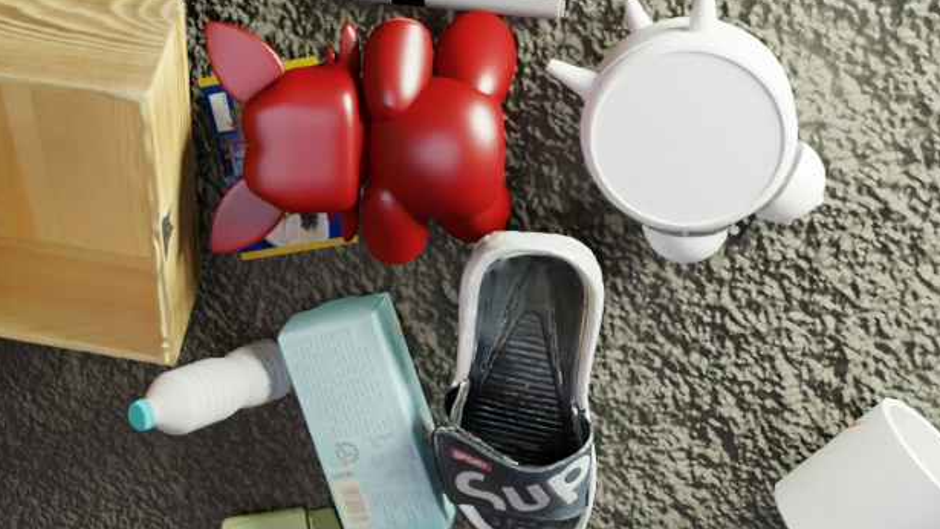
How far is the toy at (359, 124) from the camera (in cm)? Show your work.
Edge pixels: (208, 60), (516, 60)
True size ≈ 19.8 cm
Apparent size = 516 - 208 = 308 px
Focal length ≈ 1400 px
Depth = focal length * true size / apparent size = 1400 * 19.8 / 308 = 90.0 cm
